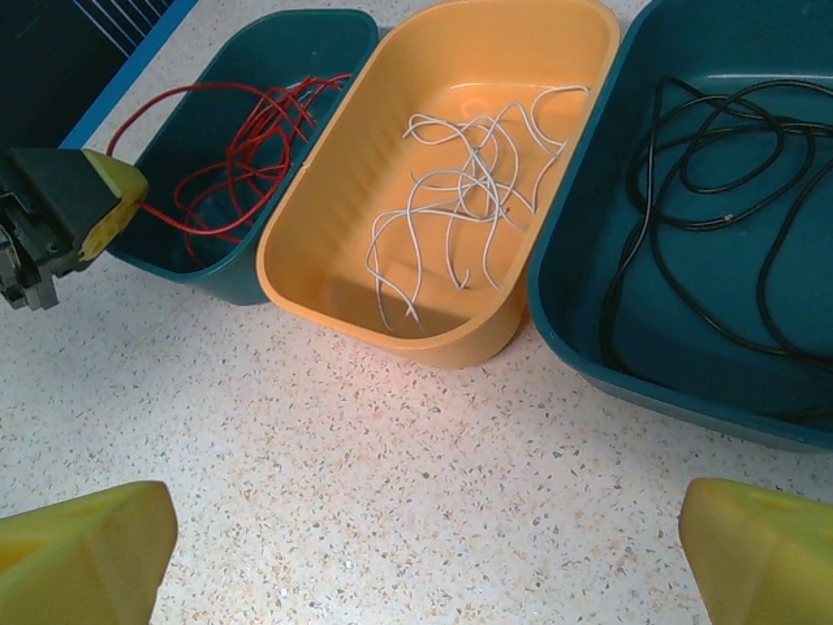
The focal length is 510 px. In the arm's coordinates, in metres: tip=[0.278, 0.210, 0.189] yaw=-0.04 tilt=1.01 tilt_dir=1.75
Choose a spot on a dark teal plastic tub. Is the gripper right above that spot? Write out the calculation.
Dark teal plastic tub: pixel (721, 46)
Going straight down, the gripper lands at: (551, 562)
Offset right in the picture ~ 0.138 m
Offset up in the picture ~ 0.268 m
Picture right, in the arm's axes = (cos(yaw), sin(yaw)) = (cos(-0.04), sin(-0.04)) = (0.999, -0.040)
Picture up, in the arm's axes = (-sin(yaw), cos(yaw)) = (0.040, 0.999)
Move = offset right * picture right + offset up * picture up = 0.138 * (0.999, -0.040) + 0.268 * (0.040, 0.999) = (0.149, 0.262) m
Goal = tip + move = (0.278, 0.210) + (0.149, 0.262) = (0.427, 0.472) m
Distance to move = sqrt(0.149**2 + 0.262**2) = 0.301 m
Lined up (within 0.02 m)? 0.301 >= 0.02, so no
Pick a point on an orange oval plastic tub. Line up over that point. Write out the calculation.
Orange oval plastic tub: pixel (461, 59)
Going straight down, the gripper lands at: (551, 562)
Offset right in the picture ~ -0.016 m
Offset up in the picture ~ 0.330 m
Picture right, in the arm's axes = (cos(yaw), sin(yaw)) = (cos(-0.04), sin(-0.04)) = (0.999, -0.040)
Picture up, in the arm's axes = (-sin(yaw), cos(yaw)) = (0.040, 0.999)
Move = offset right * picture right + offset up * picture up = -0.016 * (0.999, -0.040) + 0.330 * (0.040, 0.999) = (-0.003, 0.330) m
Goal = tip + move = (0.278, 0.210) + (-0.003, 0.330) = (0.275, 0.540) m
Distance to move = sqrt((-0.003)**2 + 0.330**2) = 0.330 m
Lined up before moving (within 0.02 m)? 0.330 >= 0.02, so no
